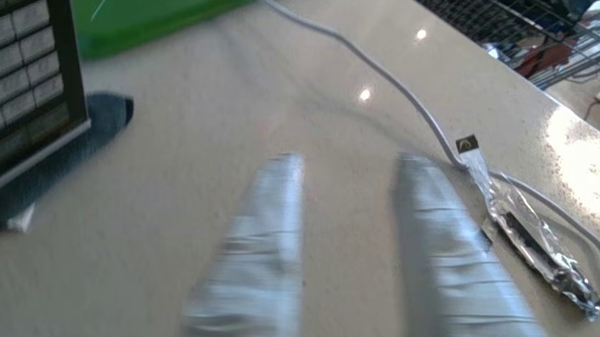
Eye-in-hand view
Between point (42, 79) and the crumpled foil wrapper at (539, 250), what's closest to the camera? Point (42, 79).
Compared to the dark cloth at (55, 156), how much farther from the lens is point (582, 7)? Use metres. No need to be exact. ~0.54 m.
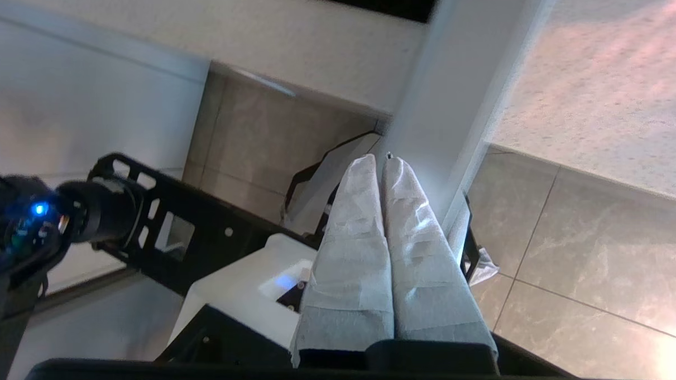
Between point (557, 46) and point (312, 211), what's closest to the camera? Point (557, 46).
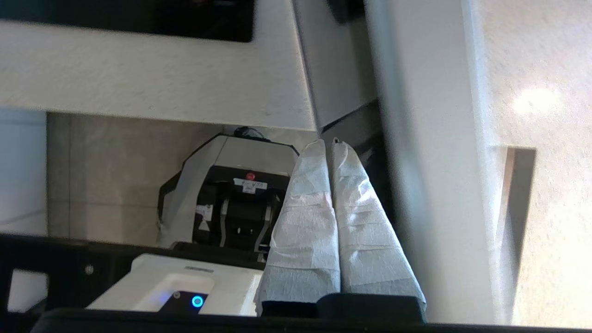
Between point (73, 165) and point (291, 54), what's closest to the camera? Point (291, 54).
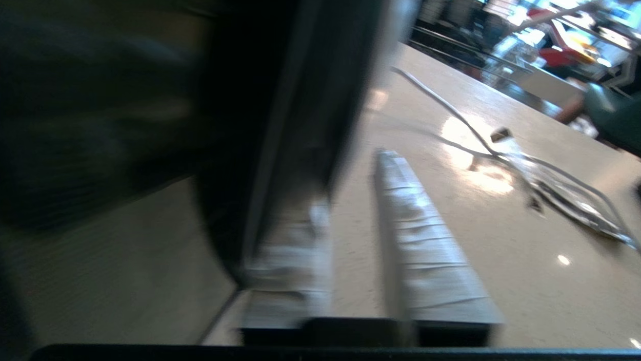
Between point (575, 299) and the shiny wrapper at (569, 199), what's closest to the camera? Point (575, 299).
